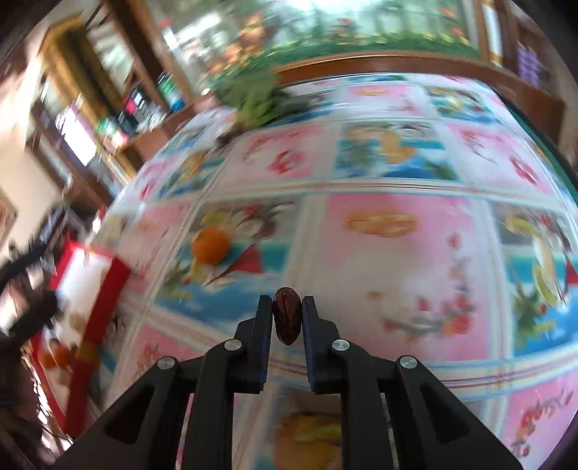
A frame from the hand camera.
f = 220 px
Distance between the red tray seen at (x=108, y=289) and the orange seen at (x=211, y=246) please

I get 6.0 inches.

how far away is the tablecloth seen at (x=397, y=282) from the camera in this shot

Roughly 4.8 inches.

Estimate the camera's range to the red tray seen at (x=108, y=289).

Looks like 7.3 inches.

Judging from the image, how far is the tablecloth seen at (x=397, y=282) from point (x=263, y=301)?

~3.1 inches

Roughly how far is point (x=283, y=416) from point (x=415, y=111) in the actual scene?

It's about 14.1 inches.

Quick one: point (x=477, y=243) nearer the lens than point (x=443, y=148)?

Yep.

